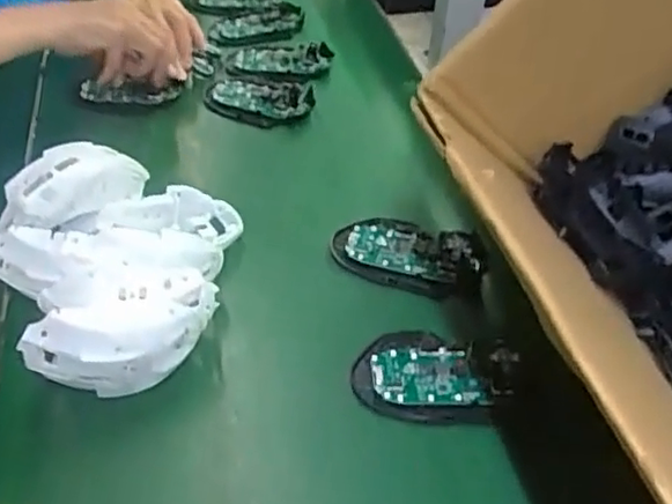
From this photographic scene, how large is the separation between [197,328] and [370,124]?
331 mm

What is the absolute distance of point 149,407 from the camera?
1.465ft

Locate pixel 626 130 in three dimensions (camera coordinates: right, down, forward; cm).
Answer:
(19.3, -8.1, 50.2)

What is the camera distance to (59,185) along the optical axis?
51.2 centimetres

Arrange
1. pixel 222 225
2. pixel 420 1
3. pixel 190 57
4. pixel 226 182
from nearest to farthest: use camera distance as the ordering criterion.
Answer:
1. pixel 222 225
2. pixel 226 182
3. pixel 190 57
4. pixel 420 1

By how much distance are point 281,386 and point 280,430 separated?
30mm

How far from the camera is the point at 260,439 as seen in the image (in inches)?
17.24

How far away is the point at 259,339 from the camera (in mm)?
488

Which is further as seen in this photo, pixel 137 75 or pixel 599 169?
pixel 137 75

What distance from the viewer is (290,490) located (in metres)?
0.427

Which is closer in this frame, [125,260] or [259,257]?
[125,260]

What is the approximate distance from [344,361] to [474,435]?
3.72 inches

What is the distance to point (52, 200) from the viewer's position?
1.665ft

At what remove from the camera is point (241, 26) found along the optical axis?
0.848 m

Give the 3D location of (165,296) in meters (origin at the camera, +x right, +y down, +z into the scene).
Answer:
(-0.107, 0.028, 0.440)

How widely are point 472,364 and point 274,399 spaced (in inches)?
5.12

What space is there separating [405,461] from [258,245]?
22.2 centimetres

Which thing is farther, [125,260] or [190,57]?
[190,57]

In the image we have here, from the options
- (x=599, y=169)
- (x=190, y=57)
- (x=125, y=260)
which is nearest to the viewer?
(x=125, y=260)

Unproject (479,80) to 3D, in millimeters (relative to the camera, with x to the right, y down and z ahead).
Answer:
(92, -111, 481)

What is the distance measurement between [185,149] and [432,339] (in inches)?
13.18

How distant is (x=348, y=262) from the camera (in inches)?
21.68

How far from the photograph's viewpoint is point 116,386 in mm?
439
